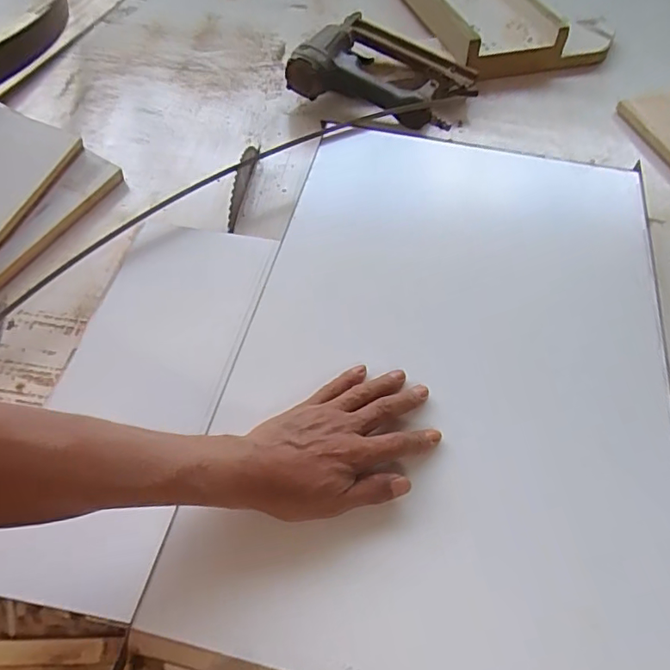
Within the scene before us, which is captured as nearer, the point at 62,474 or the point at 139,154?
the point at 62,474

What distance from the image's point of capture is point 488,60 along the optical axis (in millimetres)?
740

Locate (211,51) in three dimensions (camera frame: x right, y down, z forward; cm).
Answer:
(-18.5, -42.5, 77.7)

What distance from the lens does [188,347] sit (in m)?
0.520

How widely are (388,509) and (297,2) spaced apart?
0.870m

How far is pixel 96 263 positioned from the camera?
53.6cm

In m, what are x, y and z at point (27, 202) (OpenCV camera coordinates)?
(-0.339, -0.145, 0.568)

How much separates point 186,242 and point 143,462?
301 millimetres

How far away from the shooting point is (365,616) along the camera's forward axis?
0.487 m

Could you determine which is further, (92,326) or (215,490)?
(92,326)

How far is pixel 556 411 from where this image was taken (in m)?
0.539

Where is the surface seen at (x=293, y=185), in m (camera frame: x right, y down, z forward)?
(-0.052, -0.185, 0.645)

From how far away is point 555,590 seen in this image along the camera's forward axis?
0.428 meters

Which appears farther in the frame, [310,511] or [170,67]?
[170,67]

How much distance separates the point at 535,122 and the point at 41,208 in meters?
0.619

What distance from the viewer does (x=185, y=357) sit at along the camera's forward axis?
51.7 cm

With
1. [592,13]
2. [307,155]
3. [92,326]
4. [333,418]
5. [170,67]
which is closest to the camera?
[333,418]

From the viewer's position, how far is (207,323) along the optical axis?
532 mm

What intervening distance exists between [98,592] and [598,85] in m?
0.862

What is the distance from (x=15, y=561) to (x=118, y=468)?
15.4 centimetres

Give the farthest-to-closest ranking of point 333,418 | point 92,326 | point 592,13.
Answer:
point 592,13, point 92,326, point 333,418

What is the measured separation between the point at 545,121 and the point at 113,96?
23.03 inches

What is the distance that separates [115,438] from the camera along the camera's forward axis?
0.311 metres
